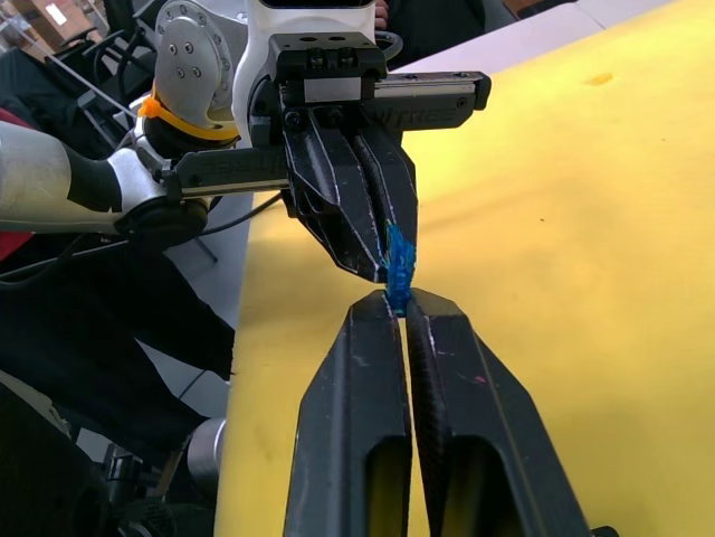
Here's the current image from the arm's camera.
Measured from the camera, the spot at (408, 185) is 12 centimeters away.
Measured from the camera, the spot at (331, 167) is 12 centimeters away.
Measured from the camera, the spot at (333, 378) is 7 centimeters away.
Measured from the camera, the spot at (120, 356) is 89 centimeters away.
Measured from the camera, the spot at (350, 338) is 7 centimeters away.
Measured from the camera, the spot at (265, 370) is 32 centimeters away.
